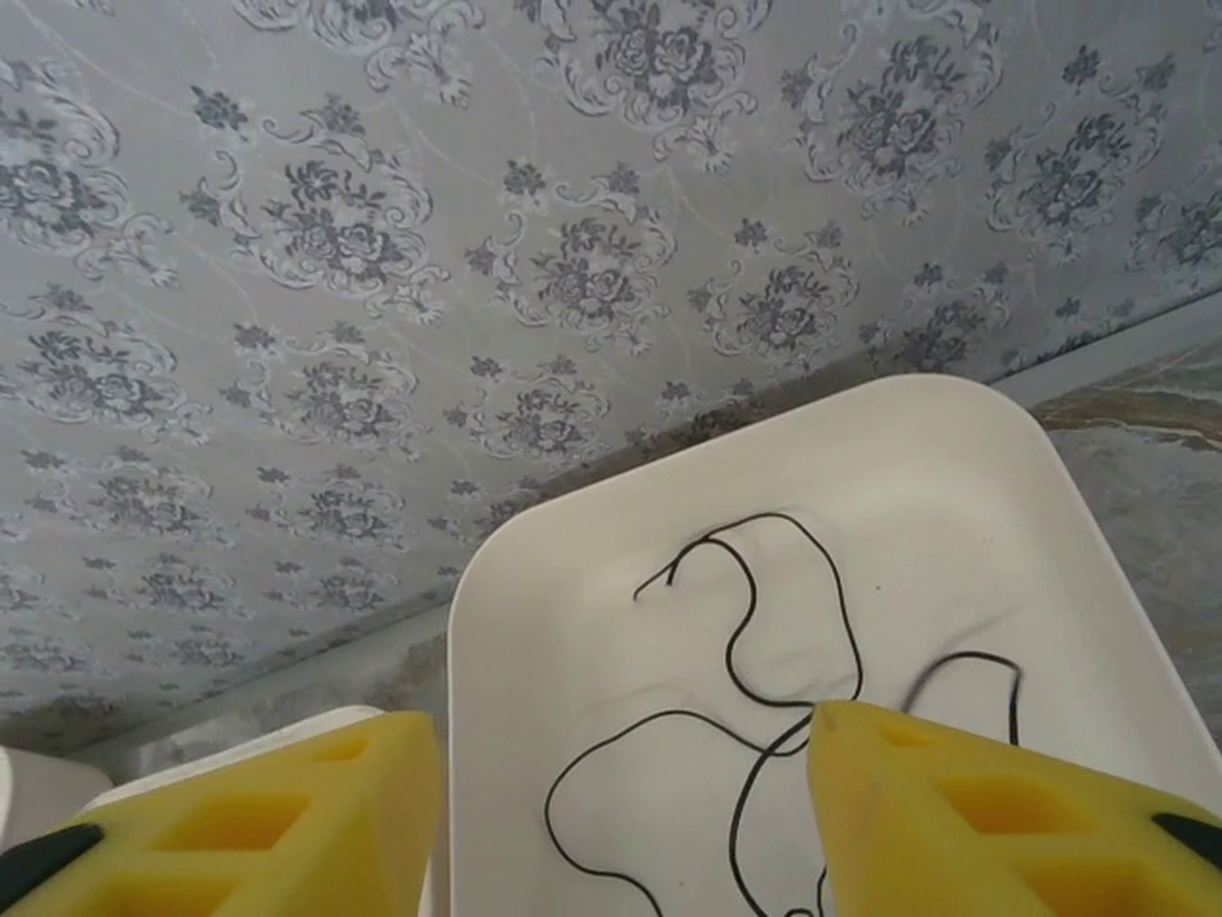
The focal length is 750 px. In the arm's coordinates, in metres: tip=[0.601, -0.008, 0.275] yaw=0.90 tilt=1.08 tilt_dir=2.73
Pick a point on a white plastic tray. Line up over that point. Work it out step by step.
White plastic tray: at (948, 511)
Where the gripper would land: (912, 872)
Offset right in the image ~ 0.048 m
Offset up in the image ~ 0.138 m
Image right, in the arm's axes = (cos(yaw), sin(yaw)) = (cos(0.90), sin(0.90)) = (0.622, 0.783)
Image up, in the arm's axes = (-sin(yaw), cos(yaw)) = (-0.783, 0.622)
Move = offset right * image right + offset up * image up = 0.048 * (0.622, 0.783) + 0.138 * (-0.783, 0.622) = (-0.078, 0.123) m
New position = tip + move = (0.601, -0.008) + (-0.078, 0.123) = (0.523, 0.115) m
Distance to move = sqrt((-0.078)**2 + 0.123**2) = 0.146 m
Already lined up (within 0.02 m)? 0.146 >= 0.02, so no
